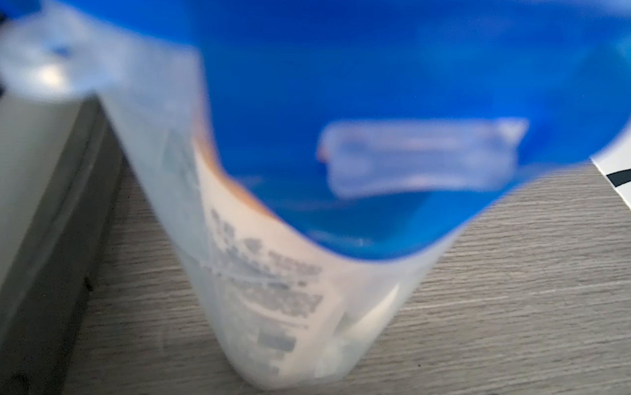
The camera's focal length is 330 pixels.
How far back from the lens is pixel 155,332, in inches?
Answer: 5.7 in.
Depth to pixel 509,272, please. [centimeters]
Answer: 17.5 cm.
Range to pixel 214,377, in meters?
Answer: 0.135 m.
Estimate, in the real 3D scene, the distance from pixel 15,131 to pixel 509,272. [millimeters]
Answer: 213 mm.
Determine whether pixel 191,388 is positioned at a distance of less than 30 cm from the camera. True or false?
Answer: True.
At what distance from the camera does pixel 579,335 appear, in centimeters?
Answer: 15.5 cm.
